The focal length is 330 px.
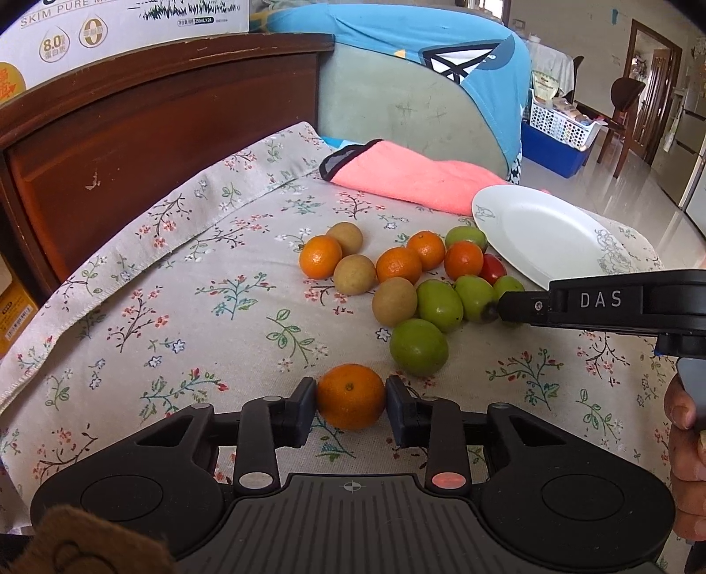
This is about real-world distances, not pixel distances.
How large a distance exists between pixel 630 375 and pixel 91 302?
1.335ft

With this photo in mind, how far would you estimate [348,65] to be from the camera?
16.27 inches

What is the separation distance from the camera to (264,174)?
33.8cm

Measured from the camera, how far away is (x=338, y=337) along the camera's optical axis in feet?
0.66

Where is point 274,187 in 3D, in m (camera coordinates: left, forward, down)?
(0.089, 0.345, -0.131)

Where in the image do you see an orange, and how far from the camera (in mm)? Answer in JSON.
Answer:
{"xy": [351, 396], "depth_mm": 134}

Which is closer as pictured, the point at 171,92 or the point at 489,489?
the point at 489,489

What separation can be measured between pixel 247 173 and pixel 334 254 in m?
0.18

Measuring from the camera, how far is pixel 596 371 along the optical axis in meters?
0.19

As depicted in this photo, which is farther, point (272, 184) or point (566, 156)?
point (566, 156)

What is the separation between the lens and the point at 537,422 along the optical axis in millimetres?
80

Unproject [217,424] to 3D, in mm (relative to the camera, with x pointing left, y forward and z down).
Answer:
(42, 90, 36)

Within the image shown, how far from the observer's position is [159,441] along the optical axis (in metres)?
0.07

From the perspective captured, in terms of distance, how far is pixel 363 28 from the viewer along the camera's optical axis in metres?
0.36

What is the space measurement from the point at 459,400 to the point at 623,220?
1.74 meters

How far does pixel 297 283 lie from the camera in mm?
232

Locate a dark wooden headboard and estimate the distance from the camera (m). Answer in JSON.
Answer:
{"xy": [154, 145], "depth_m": 0.239}

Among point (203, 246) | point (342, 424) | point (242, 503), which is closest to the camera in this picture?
point (242, 503)

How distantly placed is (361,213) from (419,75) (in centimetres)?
27.2
